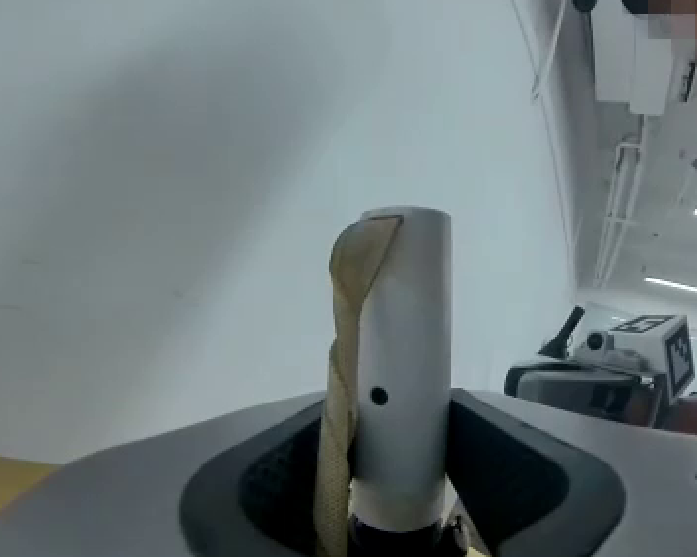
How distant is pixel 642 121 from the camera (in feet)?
4.759

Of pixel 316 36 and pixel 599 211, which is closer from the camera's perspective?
pixel 316 36

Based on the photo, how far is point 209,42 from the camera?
271 millimetres

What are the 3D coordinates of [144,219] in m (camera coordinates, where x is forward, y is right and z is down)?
(0.301, -0.227, -0.059)

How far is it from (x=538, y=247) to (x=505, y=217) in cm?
80.2

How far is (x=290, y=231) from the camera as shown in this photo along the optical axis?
0.440 metres

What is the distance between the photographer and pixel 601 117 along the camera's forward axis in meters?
2.072

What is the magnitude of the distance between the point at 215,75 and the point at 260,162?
12.1 centimetres

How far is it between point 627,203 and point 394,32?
11.537 feet

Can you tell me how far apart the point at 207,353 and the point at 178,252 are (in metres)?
0.146

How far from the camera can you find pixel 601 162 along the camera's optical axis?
8.749 feet

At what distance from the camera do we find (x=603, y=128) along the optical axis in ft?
7.182

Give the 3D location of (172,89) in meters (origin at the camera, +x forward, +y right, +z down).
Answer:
(0.269, -0.200, -0.197)

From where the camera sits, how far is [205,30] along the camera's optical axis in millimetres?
262

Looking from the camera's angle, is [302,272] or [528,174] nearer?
[302,272]

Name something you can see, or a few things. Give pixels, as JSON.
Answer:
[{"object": "stiff white handle", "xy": [400, 329]}]

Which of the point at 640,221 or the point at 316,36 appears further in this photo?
the point at 640,221

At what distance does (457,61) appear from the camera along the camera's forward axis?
58.4 centimetres
